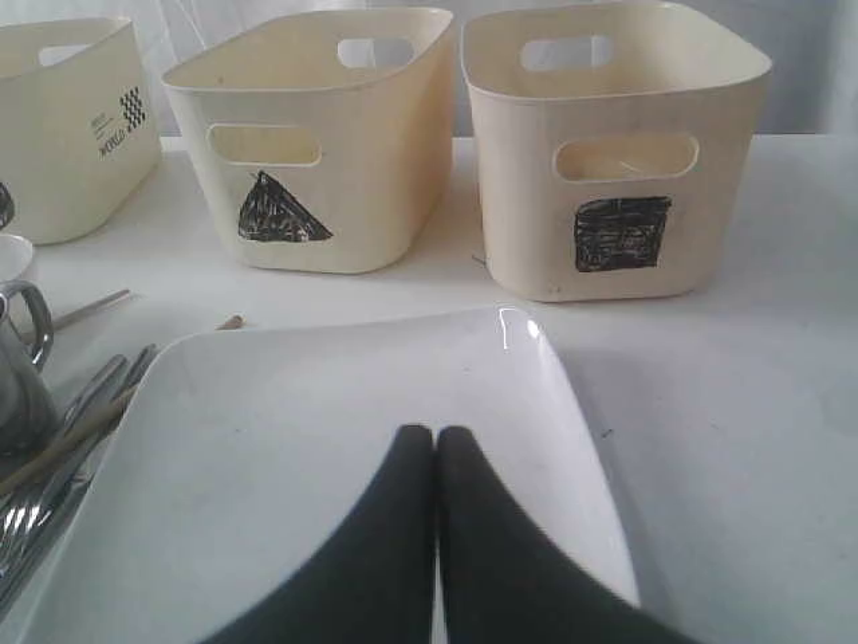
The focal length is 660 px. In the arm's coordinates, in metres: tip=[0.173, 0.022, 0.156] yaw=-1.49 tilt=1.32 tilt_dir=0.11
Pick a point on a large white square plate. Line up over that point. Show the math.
Large white square plate: pixel (337, 430)
Going straight down, the gripper lands: below the image
Offset right in the image ≈ -0.057 m
Offset up in the image ≈ 0.151 m
Image right, in the arm's axes = (cos(yaw), sin(yaw)) = (cos(-1.49), sin(-1.49)) = (0.081, -0.997)
Image up, in the arm's axes = (-sin(yaw), cos(yaw)) = (0.997, 0.081)
Move = offset right × image right + offset up × image up = -0.057 × (0.081, -0.997) + 0.151 × (0.997, 0.081) = (0.146, 0.069) m
New position = tip + move = (0.173, 0.022) + (0.146, 0.069) = (0.319, 0.091) m
Length of the move = √(0.146² + 0.069²) = 0.161 m
Lined up already (within 0.02 m)? 0.161 ≥ 0.02, so no
